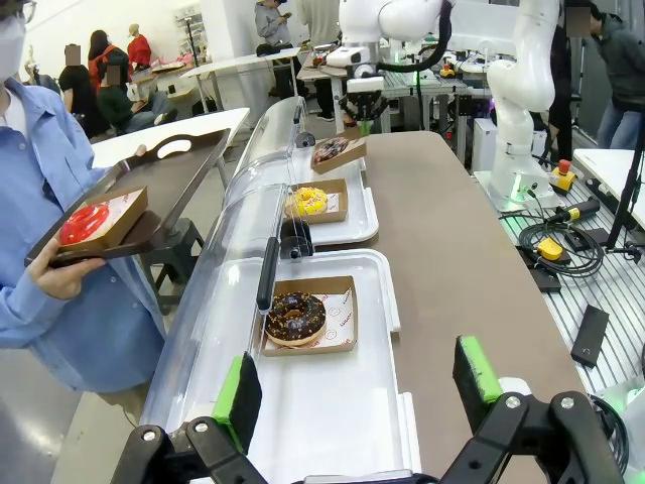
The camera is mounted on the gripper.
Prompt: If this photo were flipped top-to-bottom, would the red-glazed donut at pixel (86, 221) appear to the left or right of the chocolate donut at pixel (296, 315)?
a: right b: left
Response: b

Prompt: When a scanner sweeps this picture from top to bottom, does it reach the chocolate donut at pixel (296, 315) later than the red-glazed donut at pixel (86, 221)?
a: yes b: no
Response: a

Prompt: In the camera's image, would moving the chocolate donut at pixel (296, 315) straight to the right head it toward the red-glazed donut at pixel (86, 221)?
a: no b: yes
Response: a

